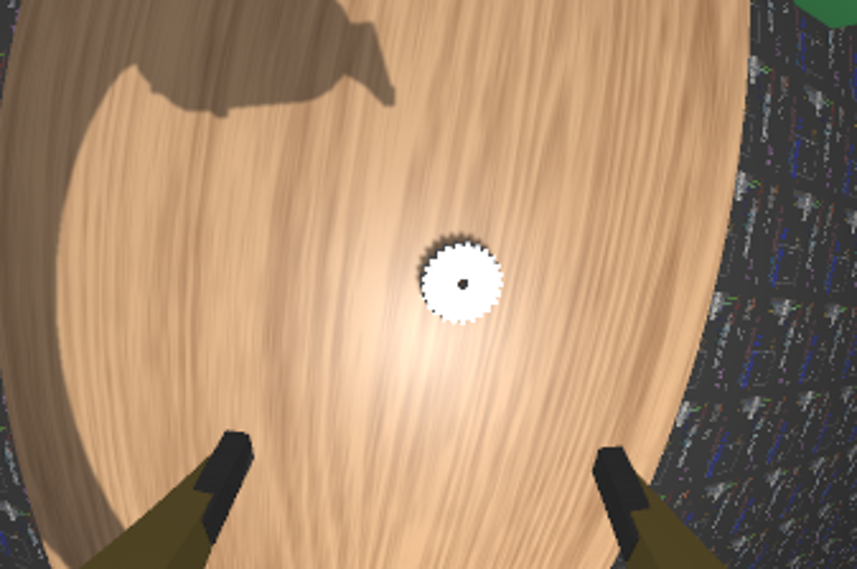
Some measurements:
The gear lies ahead of the gripper tips, along the gripper axis, by 0.21 metres.
For the TCP to aim directly at the spot at (308, 516), the required in-plane correction is 0.10 metres left and 0.24 metres down.
Distance from the fingertips to the spot at (349, 496): 0.29 metres.
